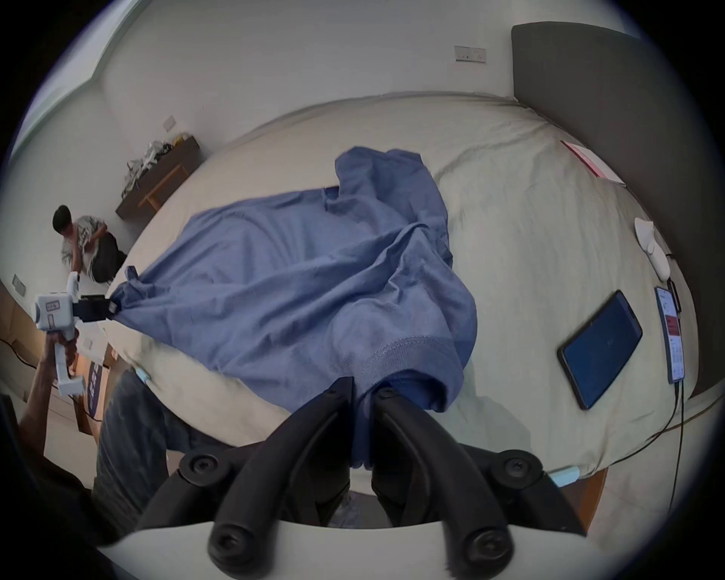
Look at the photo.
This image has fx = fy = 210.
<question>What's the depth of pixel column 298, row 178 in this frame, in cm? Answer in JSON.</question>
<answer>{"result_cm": 41.5}</answer>
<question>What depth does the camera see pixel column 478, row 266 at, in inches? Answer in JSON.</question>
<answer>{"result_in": 8.5}</answer>
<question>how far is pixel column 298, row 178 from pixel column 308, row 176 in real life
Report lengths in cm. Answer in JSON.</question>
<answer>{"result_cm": 2.3}</answer>
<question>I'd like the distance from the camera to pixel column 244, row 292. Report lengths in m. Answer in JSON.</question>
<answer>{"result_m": 0.246}</answer>
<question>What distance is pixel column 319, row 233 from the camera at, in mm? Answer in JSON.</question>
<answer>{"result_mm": 287}</answer>
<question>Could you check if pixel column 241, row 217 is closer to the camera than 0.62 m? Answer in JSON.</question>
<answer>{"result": true}</answer>
